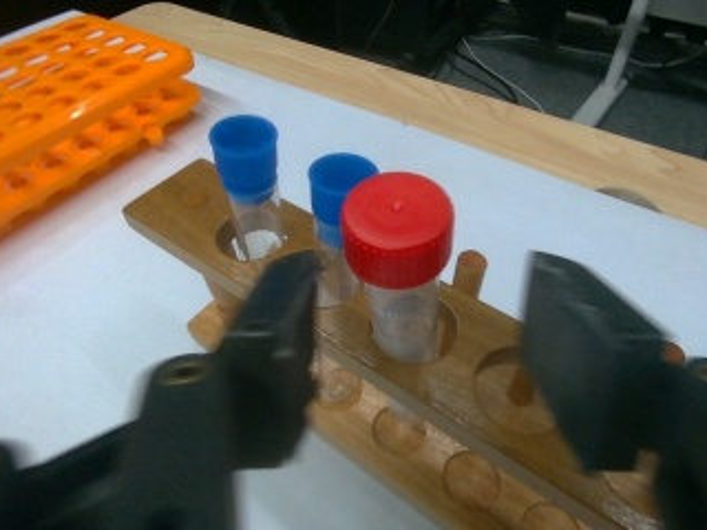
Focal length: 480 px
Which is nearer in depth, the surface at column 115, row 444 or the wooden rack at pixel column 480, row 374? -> the surface at column 115, row 444
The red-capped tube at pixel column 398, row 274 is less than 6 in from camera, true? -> yes
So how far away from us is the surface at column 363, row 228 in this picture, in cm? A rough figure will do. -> 8 cm
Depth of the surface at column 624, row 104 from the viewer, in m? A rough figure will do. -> 1.45 m
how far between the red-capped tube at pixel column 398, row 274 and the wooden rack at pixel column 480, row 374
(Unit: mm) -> 47 mm
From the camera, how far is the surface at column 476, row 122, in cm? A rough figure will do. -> 37 cm
